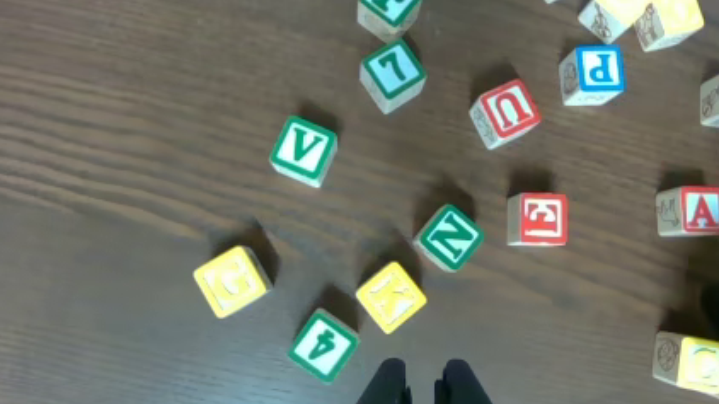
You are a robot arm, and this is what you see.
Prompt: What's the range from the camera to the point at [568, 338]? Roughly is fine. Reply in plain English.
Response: The distance from the camera to the point at [568, 338] is 34cm.

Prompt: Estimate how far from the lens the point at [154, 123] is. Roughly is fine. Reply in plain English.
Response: The point at [154, 123] appears at a camera distance of 36cm.

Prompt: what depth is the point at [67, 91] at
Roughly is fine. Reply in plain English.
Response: The image puts the point at [67, 91] at a depth of 36cm.

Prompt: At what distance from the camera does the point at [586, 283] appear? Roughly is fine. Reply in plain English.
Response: The point at [586, 283] lies at roughly 35cm from the camera.

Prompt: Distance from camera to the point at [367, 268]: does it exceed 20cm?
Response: Yes

